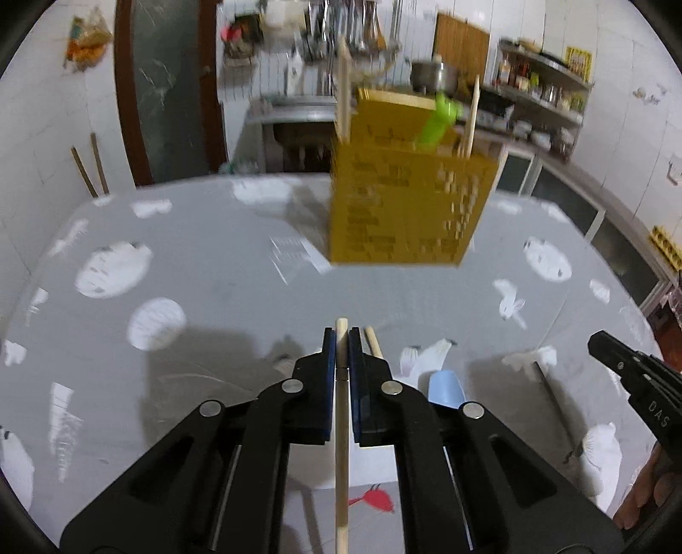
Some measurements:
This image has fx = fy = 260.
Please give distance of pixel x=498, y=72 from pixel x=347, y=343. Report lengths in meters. 2.082
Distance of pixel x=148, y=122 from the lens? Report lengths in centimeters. 101.1
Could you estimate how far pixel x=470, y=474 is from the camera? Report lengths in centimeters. 4.3
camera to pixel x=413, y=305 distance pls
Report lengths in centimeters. 23.7
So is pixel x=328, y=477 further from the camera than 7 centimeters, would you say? yes
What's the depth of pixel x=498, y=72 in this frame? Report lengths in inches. 46.4
